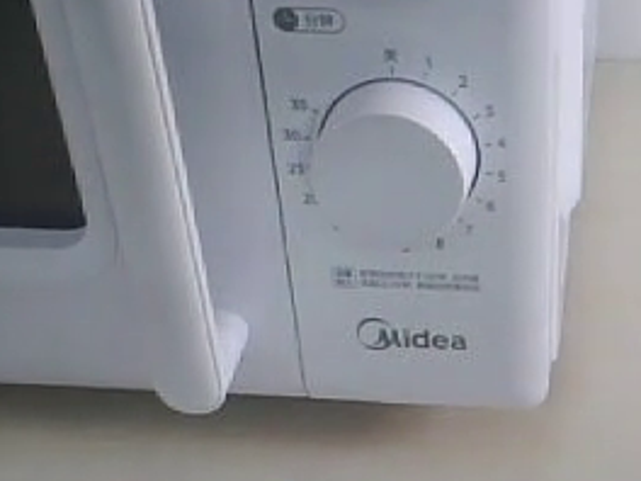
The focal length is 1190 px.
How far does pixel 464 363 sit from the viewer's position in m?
0.370

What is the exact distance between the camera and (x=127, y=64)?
308 millimetres

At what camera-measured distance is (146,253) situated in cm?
34.2

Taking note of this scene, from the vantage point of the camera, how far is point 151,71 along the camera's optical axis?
1.023 ft

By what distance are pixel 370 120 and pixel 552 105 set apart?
1.97 inches

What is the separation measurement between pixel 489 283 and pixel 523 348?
0.027 metres

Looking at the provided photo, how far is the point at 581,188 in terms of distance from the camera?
531 mm

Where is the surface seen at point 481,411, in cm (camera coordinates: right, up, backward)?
(5.5, -5.9, -40.8)

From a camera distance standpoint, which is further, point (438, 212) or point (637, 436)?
point (637, 436)

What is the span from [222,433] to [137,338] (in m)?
0.051

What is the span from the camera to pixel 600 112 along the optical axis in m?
0.596

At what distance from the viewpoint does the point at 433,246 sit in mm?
348

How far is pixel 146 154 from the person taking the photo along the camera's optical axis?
0.324 metres

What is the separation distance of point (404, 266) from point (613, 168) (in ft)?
0.733

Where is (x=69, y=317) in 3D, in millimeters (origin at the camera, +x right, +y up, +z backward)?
(-78, -24, -391)

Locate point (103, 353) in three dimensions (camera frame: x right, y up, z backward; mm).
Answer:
(-68, -36, -396)

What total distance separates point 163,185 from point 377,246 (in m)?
0.061

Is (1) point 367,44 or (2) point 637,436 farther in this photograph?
(2) point 637,436

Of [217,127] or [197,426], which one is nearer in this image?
[217,127]

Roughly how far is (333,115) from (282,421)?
0.131m

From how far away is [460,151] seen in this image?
1.052ft
